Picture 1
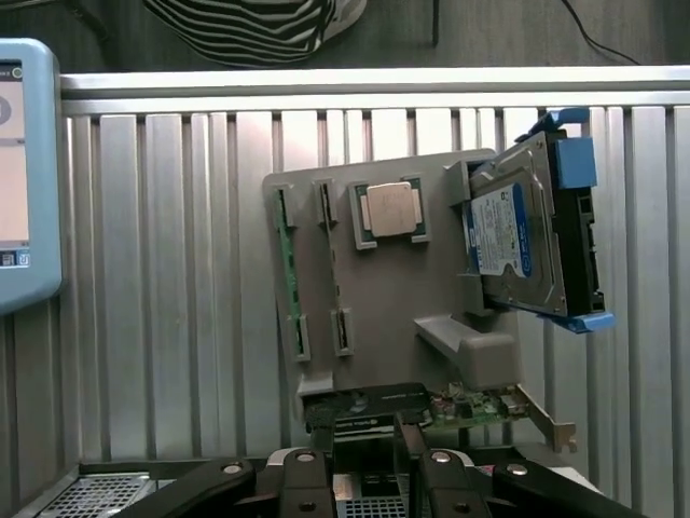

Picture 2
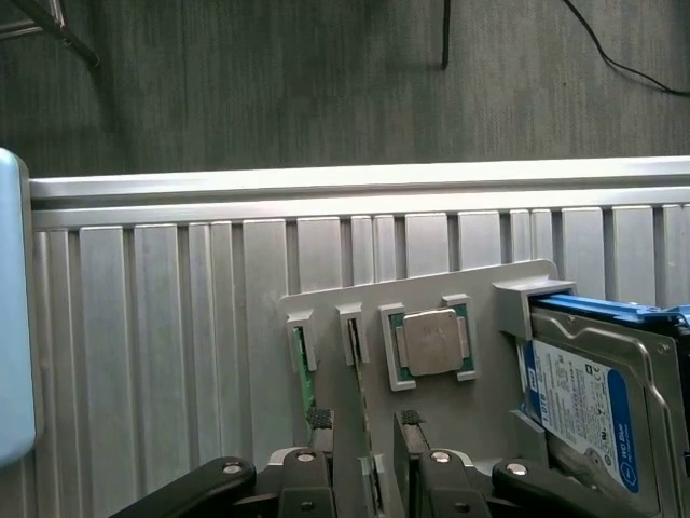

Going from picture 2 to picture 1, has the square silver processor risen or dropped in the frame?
risen

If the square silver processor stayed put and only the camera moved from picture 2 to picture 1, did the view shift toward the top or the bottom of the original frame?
the bottom

